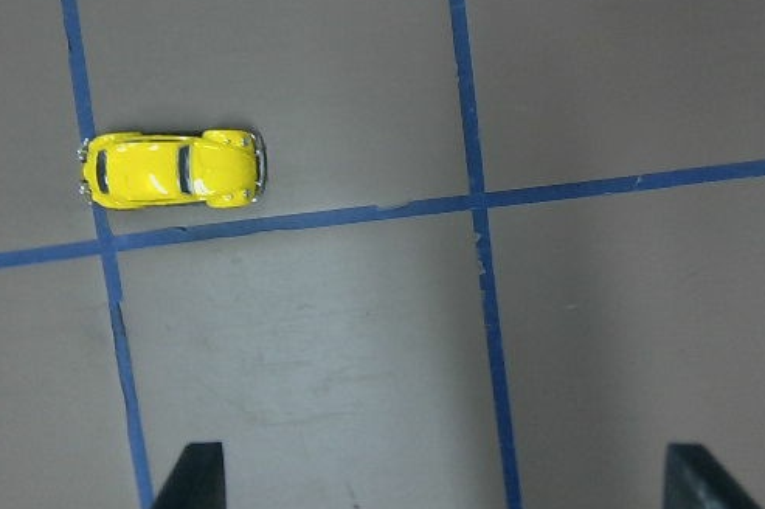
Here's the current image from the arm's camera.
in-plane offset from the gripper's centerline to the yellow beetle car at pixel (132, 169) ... 0.162 metres left, 0.047 metres up.
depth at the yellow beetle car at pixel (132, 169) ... 0.424 metres.
